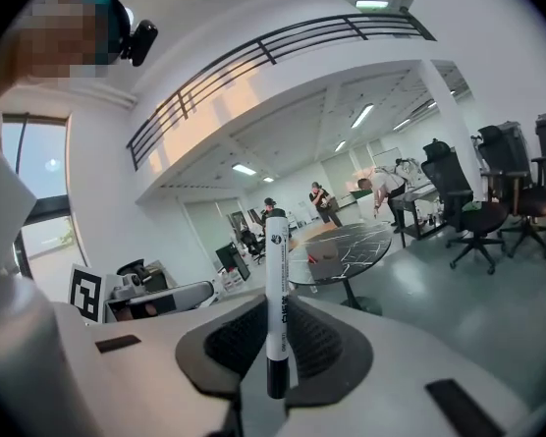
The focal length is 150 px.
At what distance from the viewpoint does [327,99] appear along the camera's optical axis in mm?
2174

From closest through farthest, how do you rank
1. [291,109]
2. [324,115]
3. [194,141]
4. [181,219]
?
[194,141], [291,109], [324,115], [181,219]

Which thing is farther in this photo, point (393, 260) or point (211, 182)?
point (211, 182)

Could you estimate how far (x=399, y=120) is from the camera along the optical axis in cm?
378.2

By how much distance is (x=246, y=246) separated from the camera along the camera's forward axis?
15.805 ft

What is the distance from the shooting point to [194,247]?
11.025 ft

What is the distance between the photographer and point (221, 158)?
3.11 metres

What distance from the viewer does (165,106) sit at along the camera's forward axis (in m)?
1.95

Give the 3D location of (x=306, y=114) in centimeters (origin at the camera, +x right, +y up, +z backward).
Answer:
(68.4, 214.9, -264.5)

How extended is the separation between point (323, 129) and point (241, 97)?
8.772ft

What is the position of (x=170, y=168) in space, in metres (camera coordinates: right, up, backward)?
(-1.606, 0.786, -2.002)

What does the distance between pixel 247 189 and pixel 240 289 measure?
12.037 ft

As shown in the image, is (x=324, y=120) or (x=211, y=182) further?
(x=211, y=182)

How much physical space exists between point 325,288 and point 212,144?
2970mm

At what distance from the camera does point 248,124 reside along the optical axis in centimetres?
230.4

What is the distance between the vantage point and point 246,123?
2244mm

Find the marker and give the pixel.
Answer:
(276, 294)

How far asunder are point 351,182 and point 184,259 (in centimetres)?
596.9
